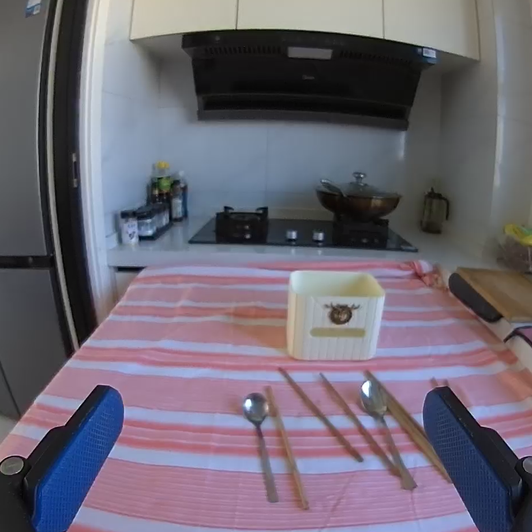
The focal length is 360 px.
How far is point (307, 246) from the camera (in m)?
1.108
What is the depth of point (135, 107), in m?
1.131
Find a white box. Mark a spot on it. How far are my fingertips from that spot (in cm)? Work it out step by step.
Where the fingertips would meet: pixel (271, 380), depth ≈ 13.1 cm
White box: pixel (334, 310), depth ≈ 57.9 cm
Forward = object depth - fingertip depth = 57.9 - 13.1 = 44.8 cm
Right of the fingertips ≈ 10.3 cm
Down from the fingertips ≈ 0.3 cm
Total distance = √(forward² + right² + down²) = √(44.8² + 10.3² + 0.3²) = 46.0 cm
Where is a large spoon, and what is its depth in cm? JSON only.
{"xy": [254, 406], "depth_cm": 47.6}
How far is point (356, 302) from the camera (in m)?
0.574
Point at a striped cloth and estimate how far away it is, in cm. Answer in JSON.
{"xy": [177, 521], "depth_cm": 30.6}
